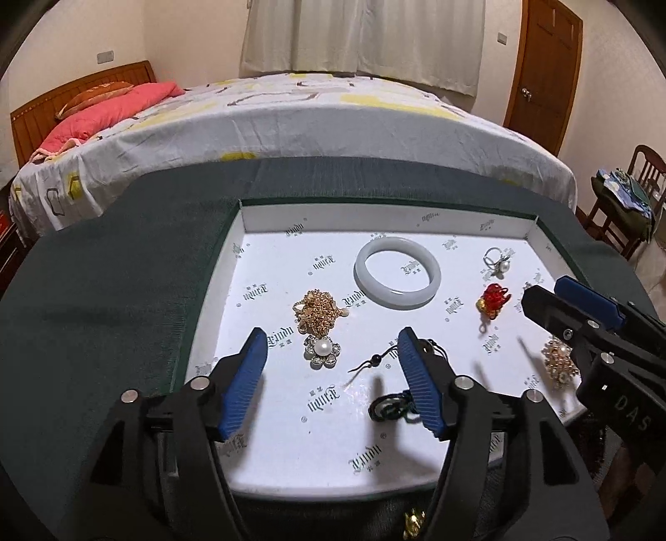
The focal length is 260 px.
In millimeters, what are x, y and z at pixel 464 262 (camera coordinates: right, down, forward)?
(120, -6, 215)

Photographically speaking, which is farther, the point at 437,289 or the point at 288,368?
the point at 437,289

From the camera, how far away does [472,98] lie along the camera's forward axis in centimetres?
142.2

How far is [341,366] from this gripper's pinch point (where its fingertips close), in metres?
0.028

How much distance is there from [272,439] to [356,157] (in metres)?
0.422

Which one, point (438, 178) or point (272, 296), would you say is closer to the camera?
point (272, 296)

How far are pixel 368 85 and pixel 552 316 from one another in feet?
3.565

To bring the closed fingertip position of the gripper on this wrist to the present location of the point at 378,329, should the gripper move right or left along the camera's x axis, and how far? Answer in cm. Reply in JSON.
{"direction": "right", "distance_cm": 3.0}

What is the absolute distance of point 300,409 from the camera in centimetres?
12.6

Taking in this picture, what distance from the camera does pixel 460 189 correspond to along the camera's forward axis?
0.352 meters

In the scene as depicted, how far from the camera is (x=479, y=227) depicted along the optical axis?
0.784 ft

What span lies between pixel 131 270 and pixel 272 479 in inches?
8.43

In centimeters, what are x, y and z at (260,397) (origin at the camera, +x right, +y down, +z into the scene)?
(-4.1, 7.3, 12.9)

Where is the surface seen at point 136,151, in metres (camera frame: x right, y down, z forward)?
(-0.441, -0.263, 0.403)

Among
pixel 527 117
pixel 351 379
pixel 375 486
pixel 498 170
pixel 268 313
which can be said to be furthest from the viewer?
pixel 527 117

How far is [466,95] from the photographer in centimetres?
141.4

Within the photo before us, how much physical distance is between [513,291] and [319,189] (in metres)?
0.258

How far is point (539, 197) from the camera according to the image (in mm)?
399

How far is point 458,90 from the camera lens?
1.353 metres

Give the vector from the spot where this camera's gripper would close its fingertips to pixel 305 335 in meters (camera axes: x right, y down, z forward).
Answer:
(-0.018, 0.008, 0.029)

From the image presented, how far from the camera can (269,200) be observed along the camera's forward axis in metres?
0.213

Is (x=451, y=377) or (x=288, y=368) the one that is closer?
(x=451, y=377)

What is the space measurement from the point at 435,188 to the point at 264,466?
382 millimetres

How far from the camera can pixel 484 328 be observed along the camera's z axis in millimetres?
166

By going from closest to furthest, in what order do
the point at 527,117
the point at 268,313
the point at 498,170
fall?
the point at 268,313, the point at 498,170, the point at 527,117

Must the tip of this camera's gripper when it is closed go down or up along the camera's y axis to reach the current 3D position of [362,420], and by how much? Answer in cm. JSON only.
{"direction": "down", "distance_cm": 4.8}

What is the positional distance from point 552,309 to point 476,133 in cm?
45.2
